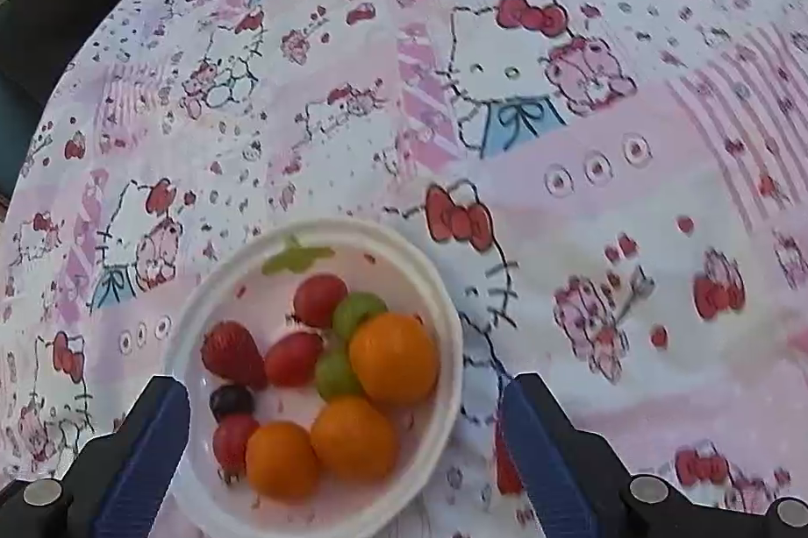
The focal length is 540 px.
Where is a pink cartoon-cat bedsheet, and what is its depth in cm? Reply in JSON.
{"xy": [700, 66], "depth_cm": 23.3}
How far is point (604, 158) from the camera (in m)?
0.25
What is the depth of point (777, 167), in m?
0.19
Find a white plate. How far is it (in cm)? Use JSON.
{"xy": [374, 259], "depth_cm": 30.6}
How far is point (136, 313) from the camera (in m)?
0.38
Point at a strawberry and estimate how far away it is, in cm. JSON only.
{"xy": [227, 350], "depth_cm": 31.2}
